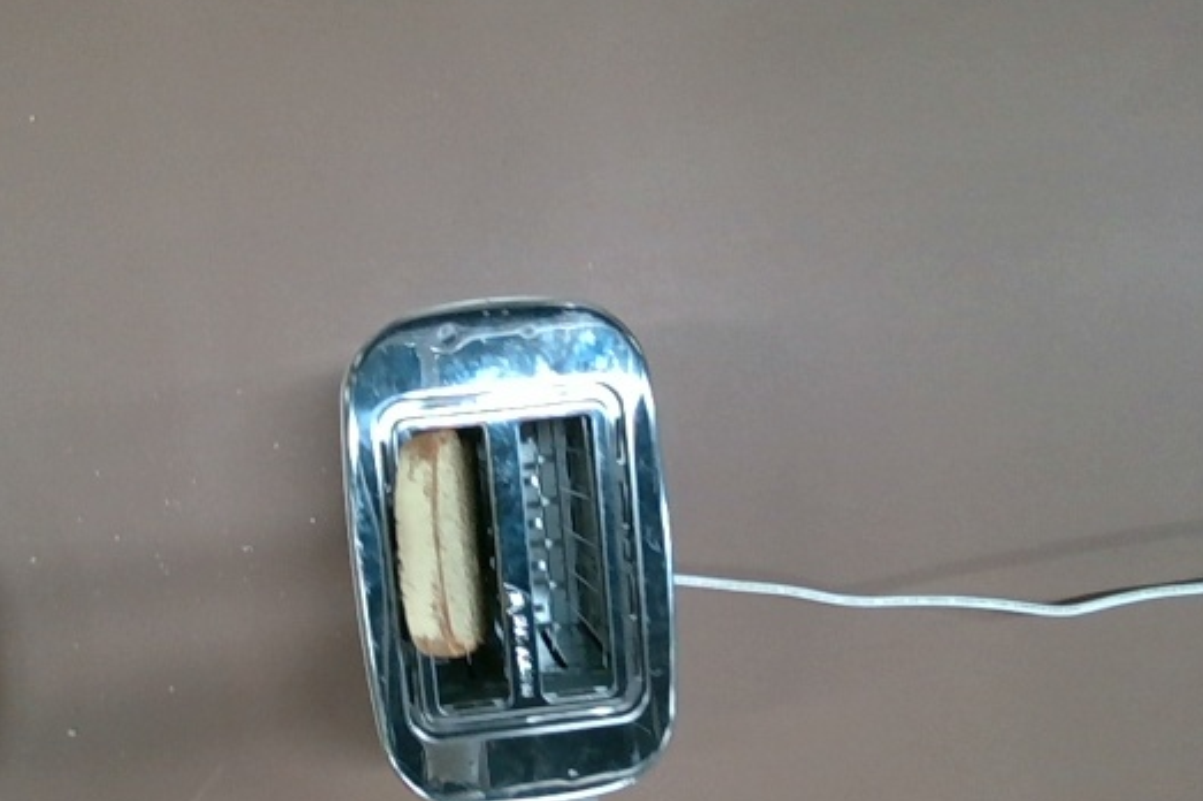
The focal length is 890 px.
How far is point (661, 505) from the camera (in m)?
0.435
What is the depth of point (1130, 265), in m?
0.617
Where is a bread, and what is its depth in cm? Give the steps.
Position in the image: (438, 546)
Edge pixels: (428, 430), (446, 659)
Apparent size = √((446 − 428)² + (659 − 430)²) = 230 px
Real size ≈ 10.7 cm
Depth = focal length × real size / apparent size = 890 × 10.7 / 230 = 41.4 cm
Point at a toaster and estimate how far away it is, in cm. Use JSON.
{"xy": [509, 339], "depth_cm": 41.8}
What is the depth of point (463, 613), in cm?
40.3
